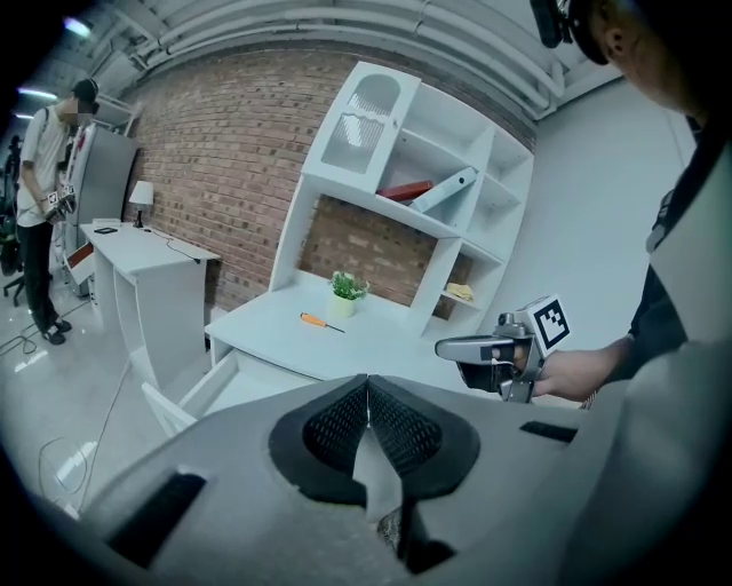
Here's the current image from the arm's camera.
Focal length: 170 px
Tell me how far it is between the spot at column 392, row 245 and the orange-handled screwdriver seen at column 320, row 323.
=> I'd say 61.5 centimeters.
The orange-handled screwdriver seen at column 320, row 323 — depth?
=> It's 59.9 centimeters away.
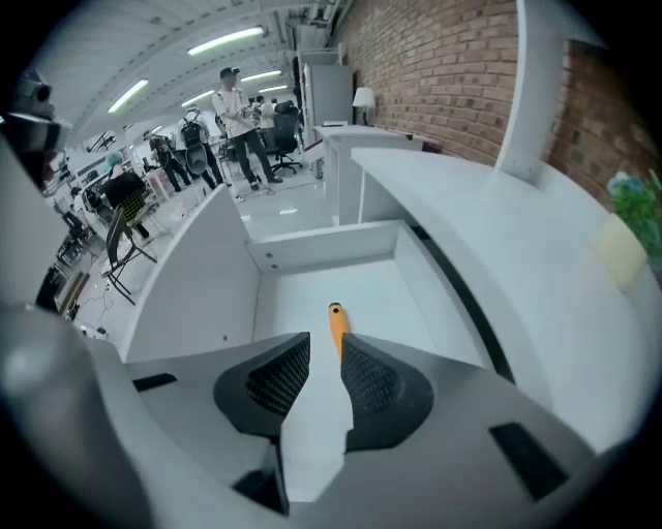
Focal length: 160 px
Tell me how far it is between the spot at column 252, row 231 and the handle seen at column 336, row 324.
=> I'd say 145.2 centimeters.
The handle seen at column 336, row 324 — depth?
=> It's 22.2 centimeters away.
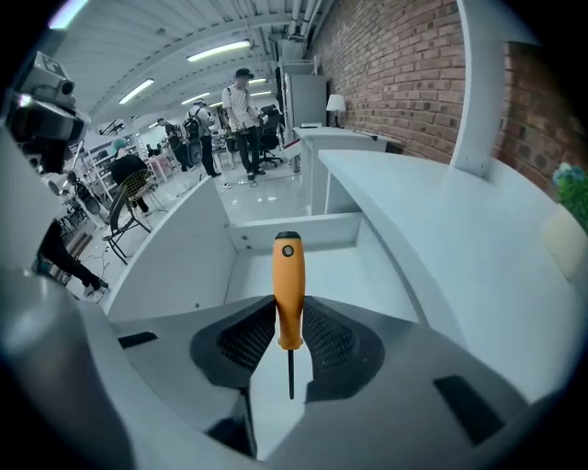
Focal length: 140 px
Tell me how far it is between the spot at column 277, row 183 and the orange-handled screwdriver seen at column 288, row 287.
=> I'd say 204.9 centimeters.
The spot at column 233, row 212 — depth?
=> It's 153.5 centimeters away.
